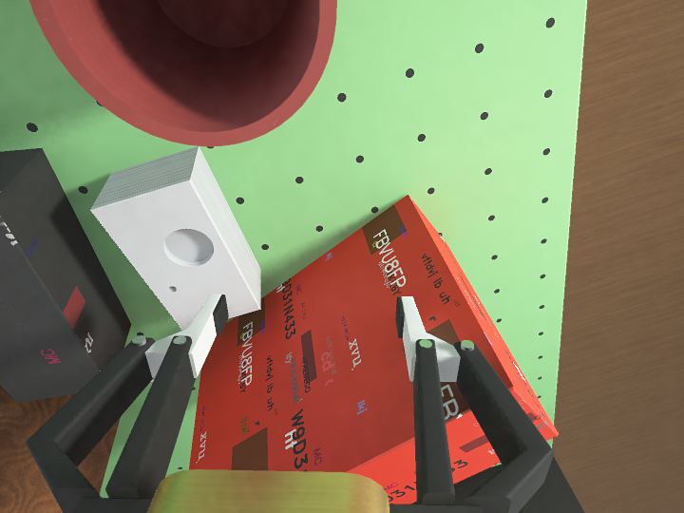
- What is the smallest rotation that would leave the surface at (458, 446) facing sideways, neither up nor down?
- 90°
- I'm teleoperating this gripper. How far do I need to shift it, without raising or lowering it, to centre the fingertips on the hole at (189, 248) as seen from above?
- 5.7 centimeters
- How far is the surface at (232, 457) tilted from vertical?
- 0°
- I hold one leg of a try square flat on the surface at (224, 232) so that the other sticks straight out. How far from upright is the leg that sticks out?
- 89°
